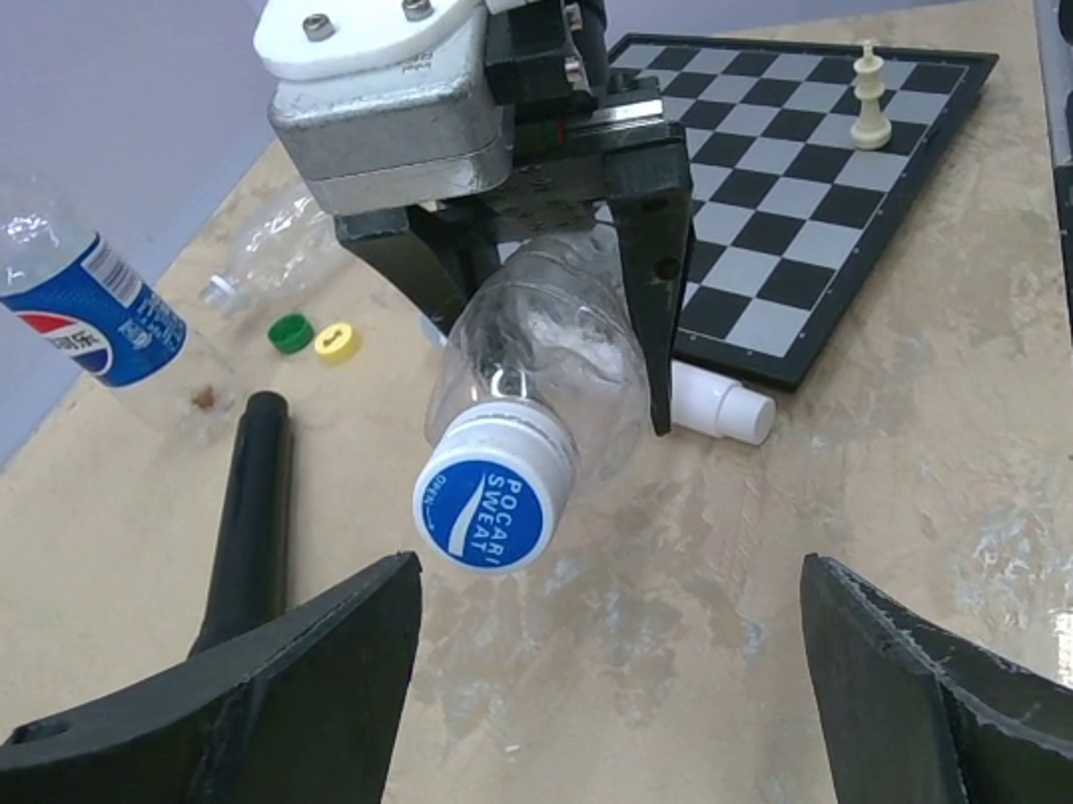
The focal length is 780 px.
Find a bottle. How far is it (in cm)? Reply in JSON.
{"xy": [68, 284], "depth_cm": 41.5}
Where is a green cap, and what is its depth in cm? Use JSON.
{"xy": [290, 334], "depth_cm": 55.9}
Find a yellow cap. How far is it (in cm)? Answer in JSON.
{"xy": [340, 340], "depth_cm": 53.3}
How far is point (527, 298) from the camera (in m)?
0.20
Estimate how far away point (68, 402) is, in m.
0.59
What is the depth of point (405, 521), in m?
0.43
